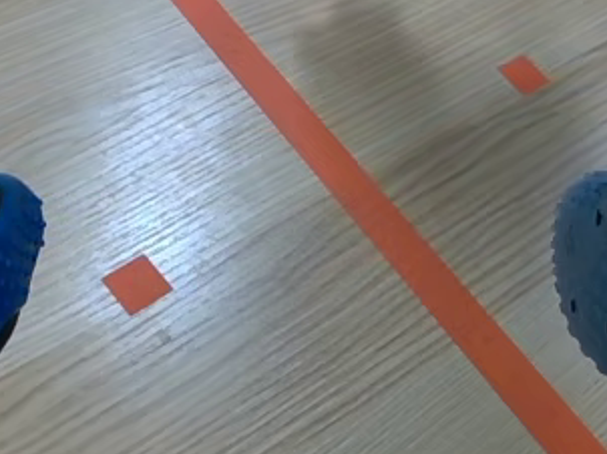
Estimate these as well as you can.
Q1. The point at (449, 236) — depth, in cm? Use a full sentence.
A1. The z-distance from the camera to the point at (449, 236) is 33.6 cm.

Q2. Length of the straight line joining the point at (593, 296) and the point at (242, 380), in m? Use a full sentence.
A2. From the point at (593, 296) to the point at (242, 380) it is 0.195 m.

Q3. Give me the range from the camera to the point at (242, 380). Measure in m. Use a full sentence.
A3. The point at (242, 380) has a depth from the camera of 0.293 m.

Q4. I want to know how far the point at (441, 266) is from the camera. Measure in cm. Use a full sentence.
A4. From the lens, the point at (441, 266) is about 32.8 cm away.

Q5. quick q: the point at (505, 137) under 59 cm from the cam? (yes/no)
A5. yes

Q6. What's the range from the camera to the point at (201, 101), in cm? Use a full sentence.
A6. The camera is separated from the point at (201, 101) by 35.0 cm.

